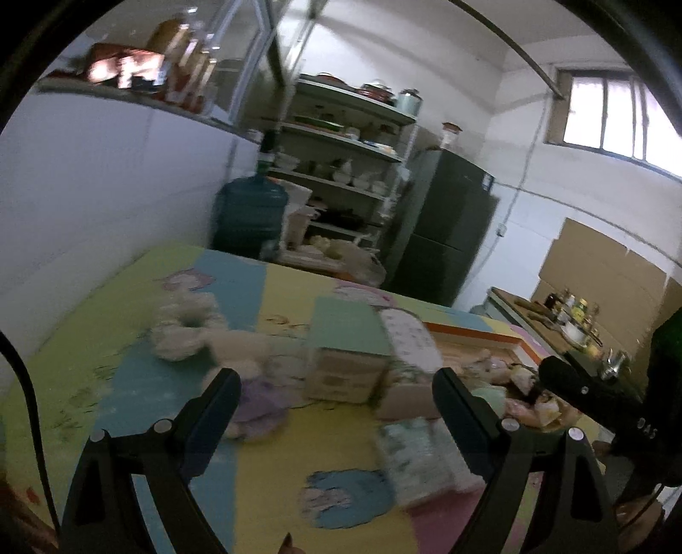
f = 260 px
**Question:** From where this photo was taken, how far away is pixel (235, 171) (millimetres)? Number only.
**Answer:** 972

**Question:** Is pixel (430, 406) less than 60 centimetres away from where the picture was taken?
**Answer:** Yes

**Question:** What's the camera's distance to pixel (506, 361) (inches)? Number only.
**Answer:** 16.1

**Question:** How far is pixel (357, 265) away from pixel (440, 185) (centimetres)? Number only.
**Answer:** 110.7

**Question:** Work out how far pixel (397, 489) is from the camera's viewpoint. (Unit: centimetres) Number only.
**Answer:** 15.7

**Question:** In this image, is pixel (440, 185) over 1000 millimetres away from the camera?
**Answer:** Yes

